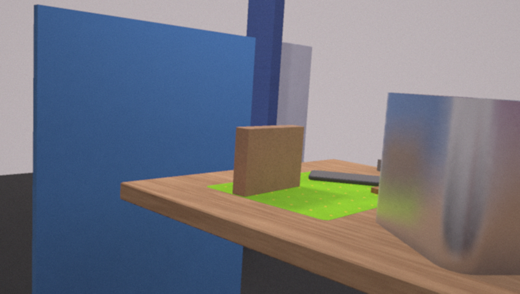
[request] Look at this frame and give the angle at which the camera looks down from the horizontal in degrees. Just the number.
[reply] 7
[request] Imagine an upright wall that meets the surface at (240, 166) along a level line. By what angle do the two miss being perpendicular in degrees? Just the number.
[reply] 90
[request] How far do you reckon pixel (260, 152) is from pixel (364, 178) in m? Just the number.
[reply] 0.271
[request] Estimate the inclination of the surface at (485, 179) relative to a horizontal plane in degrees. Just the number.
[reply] 90
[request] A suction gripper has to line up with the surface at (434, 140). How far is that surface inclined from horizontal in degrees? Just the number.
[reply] 90
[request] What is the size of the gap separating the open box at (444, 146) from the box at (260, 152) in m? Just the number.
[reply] 0.199
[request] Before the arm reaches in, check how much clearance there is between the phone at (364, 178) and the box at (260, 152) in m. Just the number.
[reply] 0.068
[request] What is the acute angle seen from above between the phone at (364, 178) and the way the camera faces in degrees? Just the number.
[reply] 80
